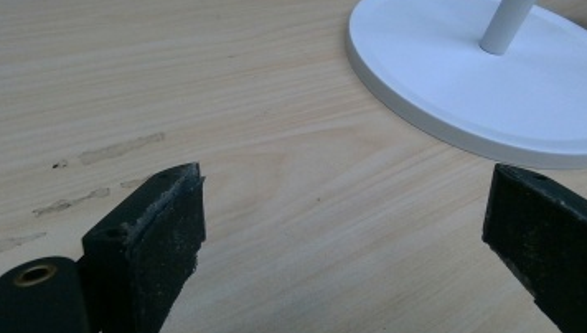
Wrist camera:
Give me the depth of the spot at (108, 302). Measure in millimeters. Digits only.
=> 69
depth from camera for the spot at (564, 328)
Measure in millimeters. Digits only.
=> 70
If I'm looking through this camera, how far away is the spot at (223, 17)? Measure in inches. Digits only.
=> 10.6
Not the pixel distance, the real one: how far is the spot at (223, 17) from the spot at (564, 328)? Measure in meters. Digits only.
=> 0.269
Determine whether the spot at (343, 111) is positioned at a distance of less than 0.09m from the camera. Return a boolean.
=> false
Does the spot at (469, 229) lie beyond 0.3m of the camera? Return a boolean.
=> false
